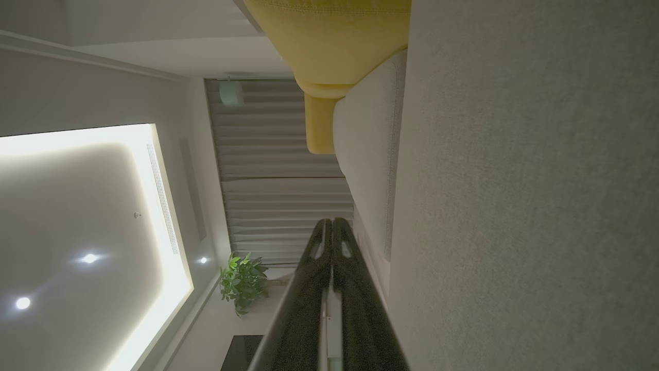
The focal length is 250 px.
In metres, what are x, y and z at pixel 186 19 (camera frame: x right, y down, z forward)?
(-0.922, -1.197, 1.576)

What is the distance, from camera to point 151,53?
6.504 ft

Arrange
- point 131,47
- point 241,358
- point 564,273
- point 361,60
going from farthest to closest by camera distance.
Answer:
point 241,358 → point 131,47 → point 361,60 → point 564,273

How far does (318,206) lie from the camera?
410.7cm

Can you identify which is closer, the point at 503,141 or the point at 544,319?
the point at 544,319

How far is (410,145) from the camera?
340mm

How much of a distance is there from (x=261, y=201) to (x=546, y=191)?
4103 mm

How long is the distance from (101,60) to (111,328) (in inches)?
93.64

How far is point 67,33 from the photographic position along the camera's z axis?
5.109 ft

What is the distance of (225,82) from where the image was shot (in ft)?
9.96

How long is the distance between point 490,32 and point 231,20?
1911 mm

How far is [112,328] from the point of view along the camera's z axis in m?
2.31

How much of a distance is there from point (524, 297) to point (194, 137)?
417.9 centimetres

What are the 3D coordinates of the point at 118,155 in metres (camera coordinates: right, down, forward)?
(-2.014, -0.480, 2.362)

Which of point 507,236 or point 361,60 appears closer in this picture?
point 507,236

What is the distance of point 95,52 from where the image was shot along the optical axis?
1.85 meters

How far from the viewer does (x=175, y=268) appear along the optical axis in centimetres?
327.4

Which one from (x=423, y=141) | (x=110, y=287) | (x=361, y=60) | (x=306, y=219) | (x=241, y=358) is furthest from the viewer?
(x=306, y=219)

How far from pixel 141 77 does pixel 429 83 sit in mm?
3368

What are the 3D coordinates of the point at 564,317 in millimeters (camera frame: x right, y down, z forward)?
(122, 58, 127)

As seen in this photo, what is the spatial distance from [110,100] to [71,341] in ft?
6.63

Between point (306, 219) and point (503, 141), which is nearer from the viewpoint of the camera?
point (503, 141)

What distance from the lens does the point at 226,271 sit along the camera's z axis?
3713 millimetres
